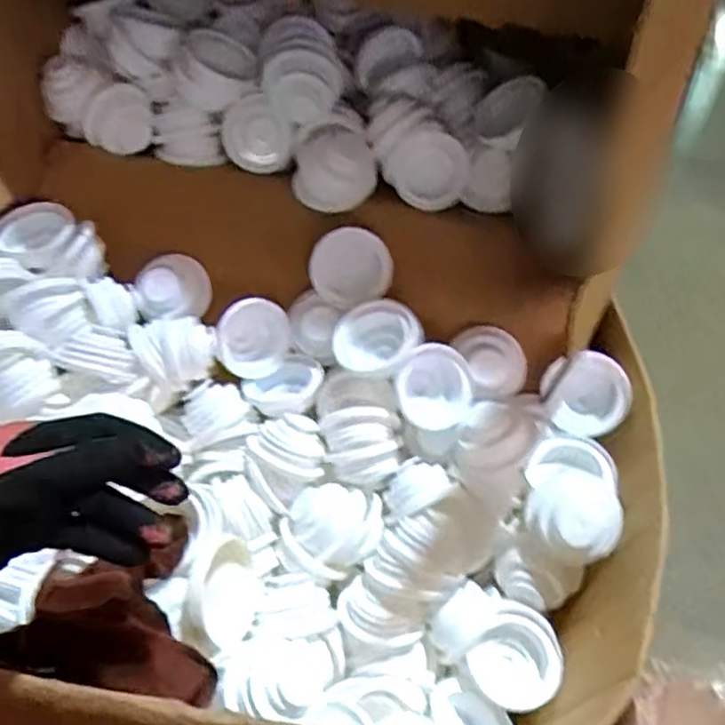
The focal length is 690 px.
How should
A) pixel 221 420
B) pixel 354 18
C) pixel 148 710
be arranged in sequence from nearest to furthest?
pixel 148 710 < pixel 221 420 < pixel 354 18

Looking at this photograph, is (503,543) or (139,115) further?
(139,115)

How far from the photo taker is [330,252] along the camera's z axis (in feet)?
2.040

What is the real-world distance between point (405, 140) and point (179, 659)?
483 mm

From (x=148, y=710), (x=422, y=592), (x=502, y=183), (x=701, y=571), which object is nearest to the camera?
(x=148, y=710)

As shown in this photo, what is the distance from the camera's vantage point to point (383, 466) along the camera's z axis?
596mm

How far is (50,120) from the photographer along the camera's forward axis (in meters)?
0.619

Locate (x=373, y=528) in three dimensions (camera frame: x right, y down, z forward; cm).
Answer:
(0.9, 13.9, 57.8)

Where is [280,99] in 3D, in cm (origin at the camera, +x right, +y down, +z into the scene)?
(-7.6, -24.5, 64.2)

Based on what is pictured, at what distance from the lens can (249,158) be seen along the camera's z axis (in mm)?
661

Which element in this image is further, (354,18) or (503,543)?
(354,18)

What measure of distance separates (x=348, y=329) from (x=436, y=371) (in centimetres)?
8.8

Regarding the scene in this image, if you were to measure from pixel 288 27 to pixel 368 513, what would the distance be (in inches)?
17.99

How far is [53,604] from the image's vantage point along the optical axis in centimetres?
45.7

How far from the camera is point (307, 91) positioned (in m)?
0.636

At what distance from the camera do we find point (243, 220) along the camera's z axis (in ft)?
2.424

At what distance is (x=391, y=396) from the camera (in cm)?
61.3

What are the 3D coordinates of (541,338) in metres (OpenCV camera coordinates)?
(0.178, -0.024, 0.688)

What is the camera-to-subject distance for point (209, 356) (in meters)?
0.638

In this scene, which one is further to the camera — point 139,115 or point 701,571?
point 701,571

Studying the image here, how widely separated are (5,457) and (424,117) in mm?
489

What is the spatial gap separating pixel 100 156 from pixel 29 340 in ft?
0.651

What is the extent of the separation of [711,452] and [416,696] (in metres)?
1.058
